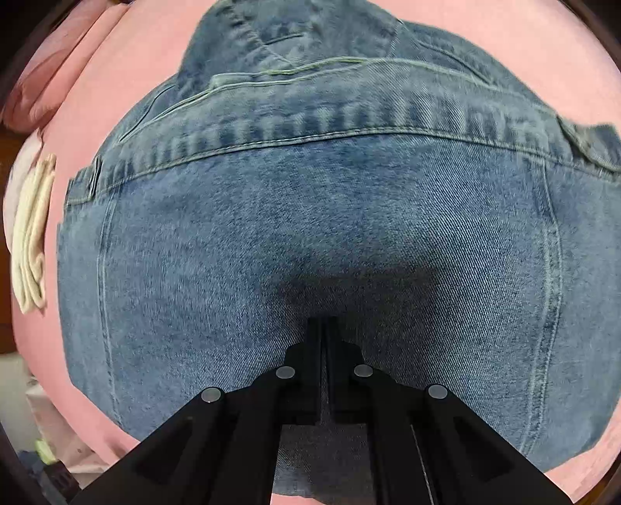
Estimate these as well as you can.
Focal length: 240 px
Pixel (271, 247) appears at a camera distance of 4.8 inches.
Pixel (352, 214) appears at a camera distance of 4.4 inches.
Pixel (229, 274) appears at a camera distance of 5.0 inches.
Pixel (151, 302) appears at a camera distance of 5.6 inches.
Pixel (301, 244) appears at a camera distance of 4.7 inches.
